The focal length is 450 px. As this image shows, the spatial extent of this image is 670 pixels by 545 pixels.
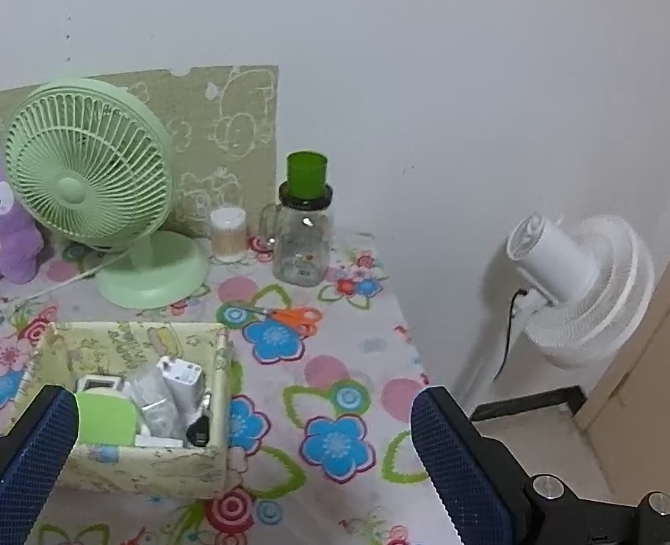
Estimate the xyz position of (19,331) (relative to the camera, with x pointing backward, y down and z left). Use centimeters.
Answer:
(-51.5, 8.5, 43.3)

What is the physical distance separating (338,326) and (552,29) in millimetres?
612

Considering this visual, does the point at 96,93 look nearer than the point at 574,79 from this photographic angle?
Yes

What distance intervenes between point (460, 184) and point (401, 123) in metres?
0.171

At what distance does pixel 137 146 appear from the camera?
16.20 inches

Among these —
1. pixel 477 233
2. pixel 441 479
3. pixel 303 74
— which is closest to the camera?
pixel 441 479

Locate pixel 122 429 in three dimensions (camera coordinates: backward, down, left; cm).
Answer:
(-38.7, 15.6, 20.2)

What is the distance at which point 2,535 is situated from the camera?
0.196ft

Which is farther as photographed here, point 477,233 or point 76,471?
point 477,233

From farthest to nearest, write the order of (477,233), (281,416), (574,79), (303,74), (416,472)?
(477,233) → (574,79) → (303,74) → (281,416) → (416,472)

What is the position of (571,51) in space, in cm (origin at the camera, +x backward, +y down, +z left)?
(-66.1, -38.0, -44.2)

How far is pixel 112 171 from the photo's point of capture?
0.413 metres

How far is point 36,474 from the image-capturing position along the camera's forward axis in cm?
7.8

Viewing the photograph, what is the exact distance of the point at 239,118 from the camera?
0.635 meters

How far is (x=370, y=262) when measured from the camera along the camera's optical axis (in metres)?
0.721

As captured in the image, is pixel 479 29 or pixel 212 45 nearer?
pixel 212 45

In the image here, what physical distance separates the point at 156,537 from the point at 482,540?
379 millimetres

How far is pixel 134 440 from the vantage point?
0.382 m

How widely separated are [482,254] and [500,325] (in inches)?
9.59

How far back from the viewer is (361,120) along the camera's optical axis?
0.679 meters

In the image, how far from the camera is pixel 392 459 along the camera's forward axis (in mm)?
452

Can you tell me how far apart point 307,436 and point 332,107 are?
1.526ft

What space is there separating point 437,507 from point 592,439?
1202mm
